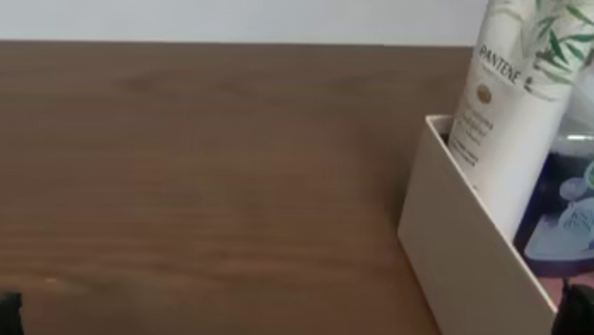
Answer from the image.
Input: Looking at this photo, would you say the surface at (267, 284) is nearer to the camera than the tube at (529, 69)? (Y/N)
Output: N
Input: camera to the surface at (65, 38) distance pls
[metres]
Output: about 0.577 metres
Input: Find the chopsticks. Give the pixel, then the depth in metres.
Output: not visible
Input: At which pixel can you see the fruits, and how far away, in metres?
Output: not in this picture
